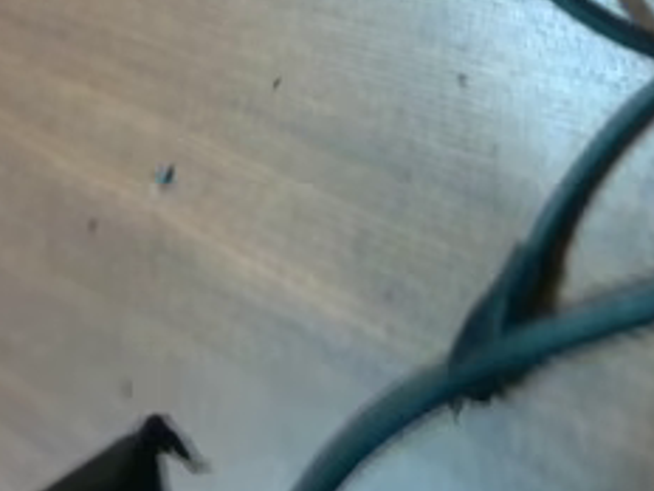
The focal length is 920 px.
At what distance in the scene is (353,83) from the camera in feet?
0.83

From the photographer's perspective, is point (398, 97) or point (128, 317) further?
point (128, 317)

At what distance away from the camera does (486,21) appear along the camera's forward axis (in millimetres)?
224

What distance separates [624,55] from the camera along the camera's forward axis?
19.8cm

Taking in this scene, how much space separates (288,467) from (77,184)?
0.14m

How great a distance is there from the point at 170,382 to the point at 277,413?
0.160 feet

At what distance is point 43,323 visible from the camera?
14.20 inches

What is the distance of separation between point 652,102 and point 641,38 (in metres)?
0.01

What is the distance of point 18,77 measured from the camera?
37.4cm

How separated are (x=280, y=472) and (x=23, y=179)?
165 millimetres

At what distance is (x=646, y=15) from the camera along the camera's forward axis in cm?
19.4

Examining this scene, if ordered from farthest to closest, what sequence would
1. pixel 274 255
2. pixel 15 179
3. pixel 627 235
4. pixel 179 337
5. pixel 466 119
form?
pixel 15 179 > pixel 179 337 > pixel 274 255 > pixel 466 119 > pixel 627 235

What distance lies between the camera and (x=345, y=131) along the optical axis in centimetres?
25.7

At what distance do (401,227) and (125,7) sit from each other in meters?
0.14

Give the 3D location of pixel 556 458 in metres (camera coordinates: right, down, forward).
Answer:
(0.054, 0.050, 0.213)

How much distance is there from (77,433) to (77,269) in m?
0.06

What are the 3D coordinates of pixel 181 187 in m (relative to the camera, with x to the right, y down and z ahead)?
(-0.045, -0.019, 0.306)

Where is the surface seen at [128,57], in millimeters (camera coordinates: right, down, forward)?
(-67, -65, 326)

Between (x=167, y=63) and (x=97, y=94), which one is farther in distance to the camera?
(x=97, y=94)

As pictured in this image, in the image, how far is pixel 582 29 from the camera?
0.20 metres

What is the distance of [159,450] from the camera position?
0.31 metres

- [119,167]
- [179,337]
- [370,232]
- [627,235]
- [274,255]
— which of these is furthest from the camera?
[119,167]

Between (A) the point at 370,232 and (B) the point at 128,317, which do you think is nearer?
(A) the point at 370,232
